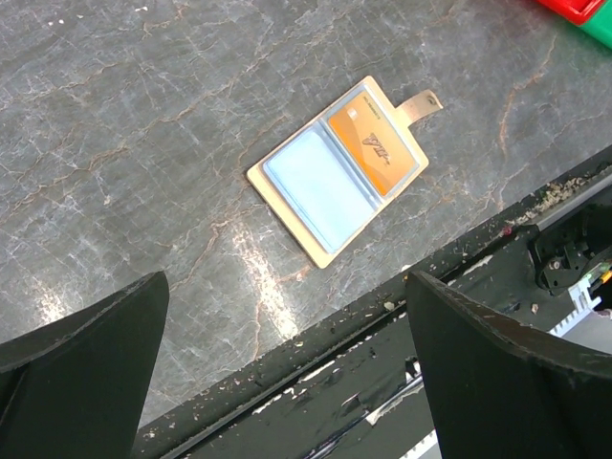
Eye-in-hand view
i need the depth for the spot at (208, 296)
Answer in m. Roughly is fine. Depth: 0.32 m.
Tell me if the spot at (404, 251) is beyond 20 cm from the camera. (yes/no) yes
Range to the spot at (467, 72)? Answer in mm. I'd say 443 mm.
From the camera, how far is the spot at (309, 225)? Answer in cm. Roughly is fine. 35 cm or so.
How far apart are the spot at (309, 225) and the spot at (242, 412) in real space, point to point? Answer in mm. That's roughly 160 mm.
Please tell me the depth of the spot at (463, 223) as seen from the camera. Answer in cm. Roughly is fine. 43 cm or so.
